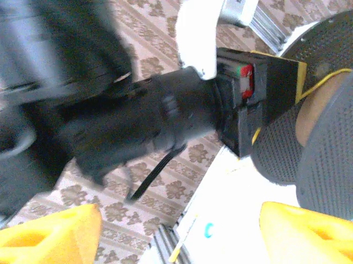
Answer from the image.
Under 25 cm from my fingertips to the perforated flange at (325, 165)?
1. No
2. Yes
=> 2.
